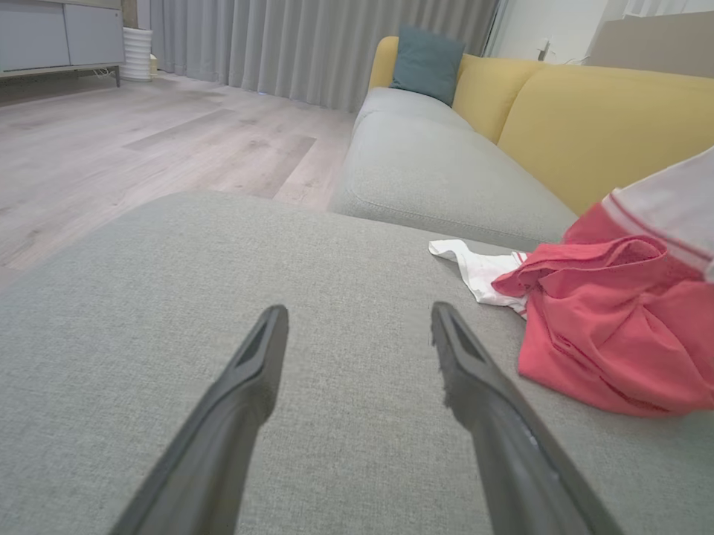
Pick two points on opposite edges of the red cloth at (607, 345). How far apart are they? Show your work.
Real size ≈ 12.9 cm
Edges: (576, 398), (666, 248)
Apparent size = √((666 - 576)² + (398 - 248)²) = 175 px
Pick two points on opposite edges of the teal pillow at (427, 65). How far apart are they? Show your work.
Real size ≈ 43.0 cm
Edges: (397, 56), (457, 74)
Apparent size = √((457 - 397)² + (74 - 56)²) = 63 px
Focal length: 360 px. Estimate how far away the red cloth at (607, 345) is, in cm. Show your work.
Distance from the camera = focal length · real size / apparent size = 360 · 12.9 / 175 = 26.5 cm
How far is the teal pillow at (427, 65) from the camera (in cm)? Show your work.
Distance from the camera = focal length · real size / apparent size = 360 · 43.0 / 63 = 245.7 cm
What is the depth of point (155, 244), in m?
0.35
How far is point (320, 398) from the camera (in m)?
0.23
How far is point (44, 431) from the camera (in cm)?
18.8
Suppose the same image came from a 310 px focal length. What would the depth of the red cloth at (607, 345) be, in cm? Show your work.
Distance from the camera = focal length · real size / apparent size = 310 · 12.9 / 175 = 22.9 cm
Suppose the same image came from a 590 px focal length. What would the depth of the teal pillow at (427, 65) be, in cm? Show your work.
Distance from the camera = focal length · real size / apparent size = 590 · 43.0 / 63 = 402.7 cm
